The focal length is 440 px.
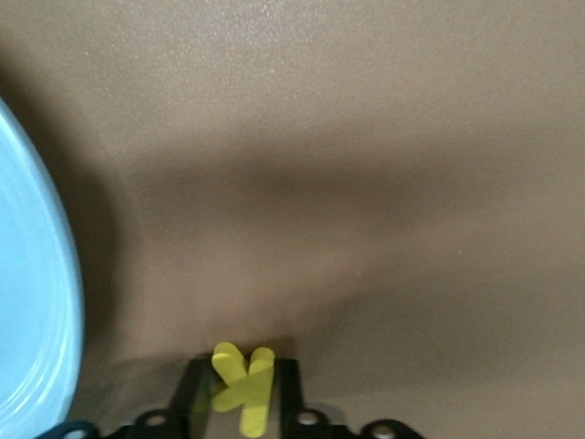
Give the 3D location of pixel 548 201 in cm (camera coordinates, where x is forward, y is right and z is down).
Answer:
(14.3, 8.1, -0.6)

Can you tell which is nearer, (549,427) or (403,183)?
(403,183)

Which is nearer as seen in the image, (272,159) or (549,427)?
(272,159)

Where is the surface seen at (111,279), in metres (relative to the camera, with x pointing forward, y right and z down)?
(0.148, -0.062, 0.021)

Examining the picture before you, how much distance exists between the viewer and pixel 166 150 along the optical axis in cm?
13.6

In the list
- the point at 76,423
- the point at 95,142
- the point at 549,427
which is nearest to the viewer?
the point at 76,423

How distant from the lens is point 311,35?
0.420 ft

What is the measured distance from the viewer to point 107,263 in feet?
0.479

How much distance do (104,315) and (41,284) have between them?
0.024 m

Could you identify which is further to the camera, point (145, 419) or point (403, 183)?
point (403, 183)

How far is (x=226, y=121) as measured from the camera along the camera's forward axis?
5.30 inches

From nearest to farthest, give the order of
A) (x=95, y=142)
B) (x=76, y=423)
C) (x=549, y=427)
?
(x=76, y=423) < (x=95, y=142) < (x=549, y=427)

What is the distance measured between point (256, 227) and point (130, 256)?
4.4cm

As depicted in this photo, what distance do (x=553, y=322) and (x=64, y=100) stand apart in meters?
0.178

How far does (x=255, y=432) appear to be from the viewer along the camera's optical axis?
6.13 inches

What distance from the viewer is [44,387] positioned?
0.146 metres

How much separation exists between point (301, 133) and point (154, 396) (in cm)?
11.0

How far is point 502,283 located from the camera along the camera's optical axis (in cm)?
15.1

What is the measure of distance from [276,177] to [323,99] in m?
0.028

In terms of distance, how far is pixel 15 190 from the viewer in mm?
133

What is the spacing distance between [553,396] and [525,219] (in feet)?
0.229

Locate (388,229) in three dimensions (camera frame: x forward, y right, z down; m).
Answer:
(0.145, 0.031, 0.003)

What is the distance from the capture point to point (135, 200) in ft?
0.460
